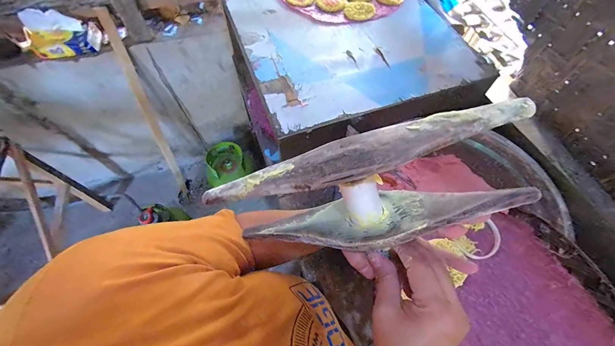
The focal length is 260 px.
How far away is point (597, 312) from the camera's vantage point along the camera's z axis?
0.42m

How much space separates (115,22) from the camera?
93.0 centimetres

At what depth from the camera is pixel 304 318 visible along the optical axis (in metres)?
0.28

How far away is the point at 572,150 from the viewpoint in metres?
0.66

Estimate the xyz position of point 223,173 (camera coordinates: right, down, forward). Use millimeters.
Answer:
(-449, 1, 1407)

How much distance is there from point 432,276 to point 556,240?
0.45 meters

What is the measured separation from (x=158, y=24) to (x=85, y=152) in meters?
0.76

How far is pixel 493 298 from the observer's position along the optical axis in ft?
1.44

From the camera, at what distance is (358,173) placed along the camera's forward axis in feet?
0.64

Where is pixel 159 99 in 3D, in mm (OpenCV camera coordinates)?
(-660, -326, 1174)

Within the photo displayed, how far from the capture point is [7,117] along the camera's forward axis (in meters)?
1.03

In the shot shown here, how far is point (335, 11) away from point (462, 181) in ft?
1.81

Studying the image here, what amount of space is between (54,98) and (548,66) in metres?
1.64

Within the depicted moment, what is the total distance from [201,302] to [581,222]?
0.88 meters

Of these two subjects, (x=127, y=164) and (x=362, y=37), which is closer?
(x=362, y=37)

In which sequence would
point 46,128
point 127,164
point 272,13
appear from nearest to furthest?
point 272,13, point 46,128, point 127,164

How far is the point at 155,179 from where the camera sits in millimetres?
1614

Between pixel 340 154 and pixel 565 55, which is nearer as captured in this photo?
pixel 340 154

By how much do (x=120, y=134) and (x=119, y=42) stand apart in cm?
49.6

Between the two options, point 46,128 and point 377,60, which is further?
point 46,128

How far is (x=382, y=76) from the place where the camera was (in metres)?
0.59

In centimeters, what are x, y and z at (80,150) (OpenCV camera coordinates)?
(-109.1, -11.0, 127.0)

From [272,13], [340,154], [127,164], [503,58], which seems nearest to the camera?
[340,154]
